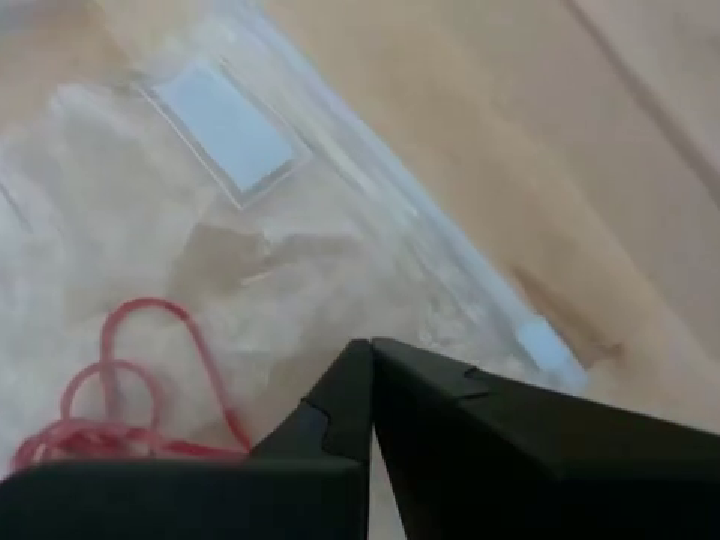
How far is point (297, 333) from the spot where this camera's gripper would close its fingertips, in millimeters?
36

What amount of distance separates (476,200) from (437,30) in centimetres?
5.7

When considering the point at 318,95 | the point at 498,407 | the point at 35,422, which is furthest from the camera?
the point at 318,95

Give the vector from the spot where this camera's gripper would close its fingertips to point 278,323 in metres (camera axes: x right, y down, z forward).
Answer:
(-0.026, -0.004, 0.029)

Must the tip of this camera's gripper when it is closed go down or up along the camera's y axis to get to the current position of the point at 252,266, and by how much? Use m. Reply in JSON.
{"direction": "up", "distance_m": 0.020}

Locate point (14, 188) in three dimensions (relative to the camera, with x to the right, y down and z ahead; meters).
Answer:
(-0.101, -0.024, 0.133)

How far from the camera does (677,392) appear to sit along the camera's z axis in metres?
0.15

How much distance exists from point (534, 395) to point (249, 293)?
3.59 inches

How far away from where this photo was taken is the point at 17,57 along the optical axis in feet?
0.45

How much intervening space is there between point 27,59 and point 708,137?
0.22 metres

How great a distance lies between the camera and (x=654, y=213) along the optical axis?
16.0cm

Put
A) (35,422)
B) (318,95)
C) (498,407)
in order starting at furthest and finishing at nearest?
1. (318,95)
2. (35,422)
3. (498,407)

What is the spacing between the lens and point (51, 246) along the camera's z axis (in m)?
0.13

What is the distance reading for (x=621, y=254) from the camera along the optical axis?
156mm

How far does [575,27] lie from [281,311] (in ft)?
0.44

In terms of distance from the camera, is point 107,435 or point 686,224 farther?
point 686,224

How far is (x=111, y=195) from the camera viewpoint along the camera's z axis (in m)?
0.14

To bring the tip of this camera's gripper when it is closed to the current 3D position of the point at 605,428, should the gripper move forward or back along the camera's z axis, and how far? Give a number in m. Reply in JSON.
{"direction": "back", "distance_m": 0.057}

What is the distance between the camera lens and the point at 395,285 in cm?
14.5

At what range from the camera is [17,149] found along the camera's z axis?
0.14 m

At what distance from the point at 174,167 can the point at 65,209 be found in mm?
34

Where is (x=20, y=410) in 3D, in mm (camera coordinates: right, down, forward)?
(-93, 39, 126)

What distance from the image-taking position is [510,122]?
0.516 ft

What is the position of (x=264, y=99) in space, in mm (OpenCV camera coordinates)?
(-29, -52, 147)

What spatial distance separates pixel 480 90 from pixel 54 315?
14.5 cm

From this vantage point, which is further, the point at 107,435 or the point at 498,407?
the point at 107,435

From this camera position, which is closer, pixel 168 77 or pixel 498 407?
pixel 498 407
